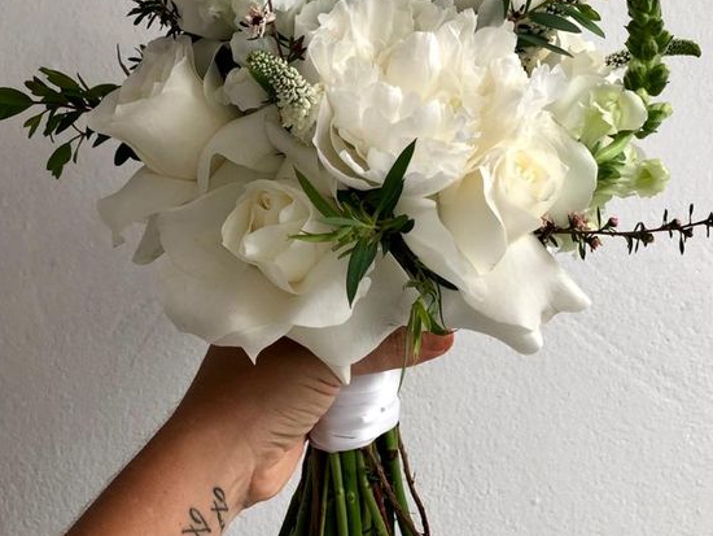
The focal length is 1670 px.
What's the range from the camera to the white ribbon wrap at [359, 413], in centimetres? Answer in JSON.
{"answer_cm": 75.5}
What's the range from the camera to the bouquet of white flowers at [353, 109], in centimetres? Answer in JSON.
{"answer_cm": 61.5}
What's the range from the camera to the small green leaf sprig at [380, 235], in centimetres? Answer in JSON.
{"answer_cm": 62.9}
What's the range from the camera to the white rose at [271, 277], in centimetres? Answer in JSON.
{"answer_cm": 63.3}
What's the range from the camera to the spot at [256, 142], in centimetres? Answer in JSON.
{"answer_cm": 65.1}
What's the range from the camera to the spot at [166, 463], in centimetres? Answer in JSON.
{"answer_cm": 71.9}
